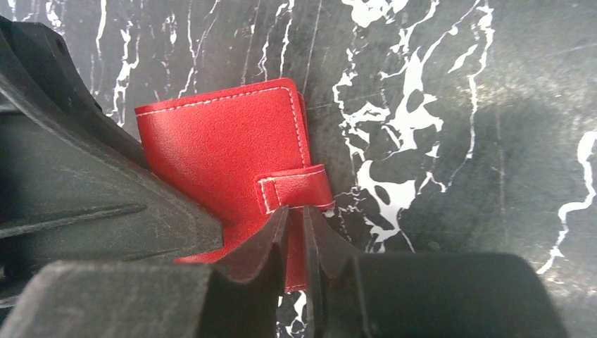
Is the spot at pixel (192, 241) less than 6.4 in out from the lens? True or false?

True.

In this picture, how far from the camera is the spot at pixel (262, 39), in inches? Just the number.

6.5

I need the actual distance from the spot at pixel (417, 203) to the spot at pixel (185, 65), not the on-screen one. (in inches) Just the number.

6.5

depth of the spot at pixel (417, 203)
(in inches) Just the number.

5.2

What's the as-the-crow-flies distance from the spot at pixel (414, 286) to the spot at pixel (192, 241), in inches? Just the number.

4.4

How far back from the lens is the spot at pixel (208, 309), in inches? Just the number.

1.5

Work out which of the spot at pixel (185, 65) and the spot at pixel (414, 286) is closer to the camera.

spot at pixel (414, 286)

